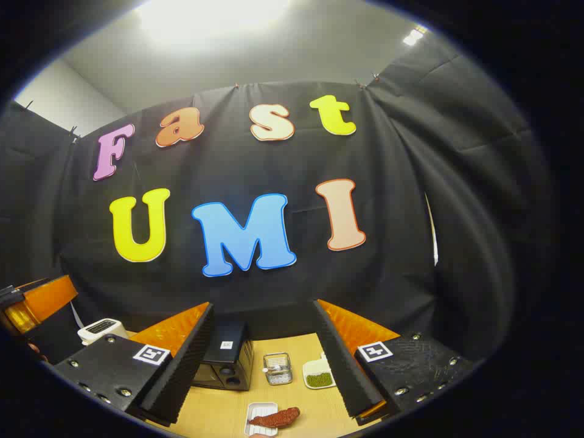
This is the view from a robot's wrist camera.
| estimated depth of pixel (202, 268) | 63 cm. |
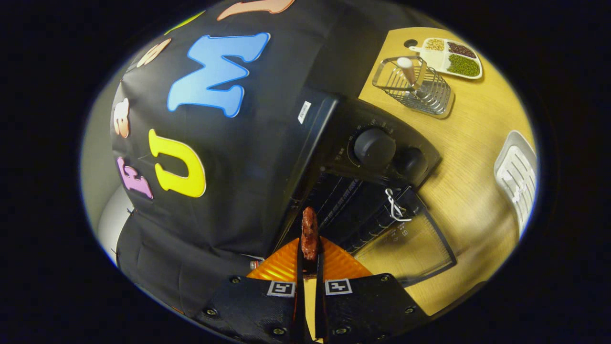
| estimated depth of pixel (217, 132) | 41 cm. |
